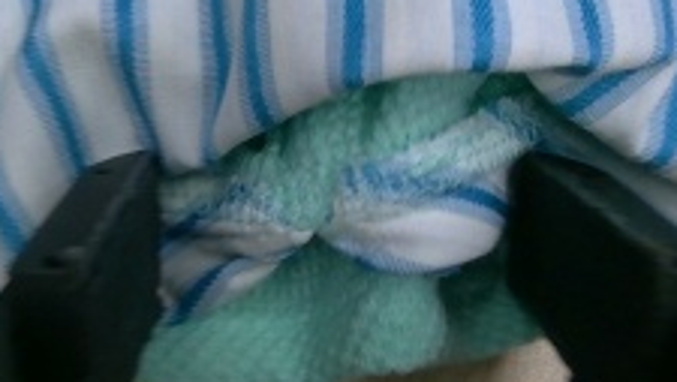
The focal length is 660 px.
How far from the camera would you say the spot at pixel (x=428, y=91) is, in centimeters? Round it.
I'd estimate 8 cm.

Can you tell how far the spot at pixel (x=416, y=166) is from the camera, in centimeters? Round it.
Approximately 8 cm.

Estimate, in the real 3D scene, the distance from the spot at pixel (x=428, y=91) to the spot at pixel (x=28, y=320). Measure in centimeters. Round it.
Roughly 5 cm in a straight line.

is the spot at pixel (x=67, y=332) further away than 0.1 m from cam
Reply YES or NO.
NO

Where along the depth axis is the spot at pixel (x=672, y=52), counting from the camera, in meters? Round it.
Around 0.08 m.

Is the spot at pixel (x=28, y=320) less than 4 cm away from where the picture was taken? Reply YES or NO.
NO

